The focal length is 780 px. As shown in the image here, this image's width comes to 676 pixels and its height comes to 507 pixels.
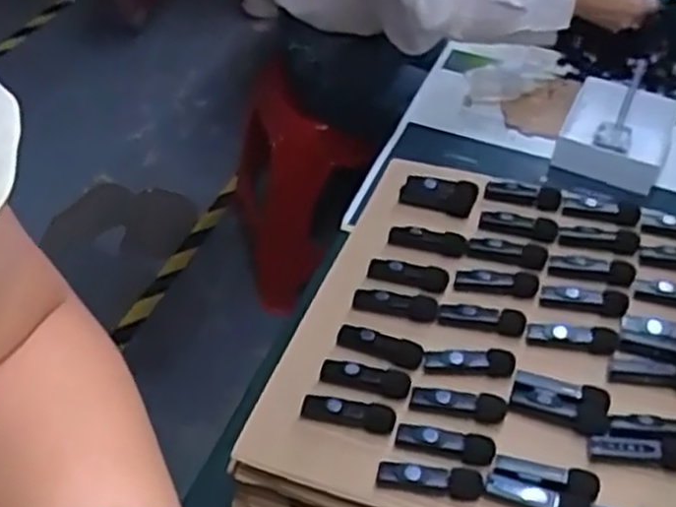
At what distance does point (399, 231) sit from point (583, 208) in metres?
0.160

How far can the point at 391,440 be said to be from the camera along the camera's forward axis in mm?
535

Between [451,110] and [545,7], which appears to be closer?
[545,7]

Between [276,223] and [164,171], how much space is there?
0.607 meters

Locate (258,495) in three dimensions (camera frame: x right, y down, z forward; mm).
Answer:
(-58, 177, 573)

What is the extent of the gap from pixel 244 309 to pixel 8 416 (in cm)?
135.2

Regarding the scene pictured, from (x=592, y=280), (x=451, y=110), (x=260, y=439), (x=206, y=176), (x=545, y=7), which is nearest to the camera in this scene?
(x=260, y=439)

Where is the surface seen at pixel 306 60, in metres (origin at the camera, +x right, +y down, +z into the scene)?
(-0.056, -0.342, 1.385)

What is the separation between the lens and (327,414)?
0.547m

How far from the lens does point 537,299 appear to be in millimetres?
613

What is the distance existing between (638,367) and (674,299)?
7.6cm

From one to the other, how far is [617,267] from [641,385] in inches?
4.37

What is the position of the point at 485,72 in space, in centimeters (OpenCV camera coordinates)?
(21.1, -25.9, 112.3)

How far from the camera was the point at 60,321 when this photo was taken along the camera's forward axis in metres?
0.374

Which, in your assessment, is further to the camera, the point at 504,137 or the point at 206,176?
the point at 206,176

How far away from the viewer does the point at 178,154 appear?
7.005 ft

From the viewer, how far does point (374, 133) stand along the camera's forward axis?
1.395m

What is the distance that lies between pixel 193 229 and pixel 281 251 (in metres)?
0.327

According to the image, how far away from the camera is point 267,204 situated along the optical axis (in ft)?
5.619

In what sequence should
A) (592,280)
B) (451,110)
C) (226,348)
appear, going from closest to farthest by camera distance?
(592,280) < (451,110) < (226,348)

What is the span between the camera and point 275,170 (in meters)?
1.637

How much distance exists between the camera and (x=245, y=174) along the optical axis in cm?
179.8

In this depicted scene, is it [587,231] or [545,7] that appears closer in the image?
[587,231]
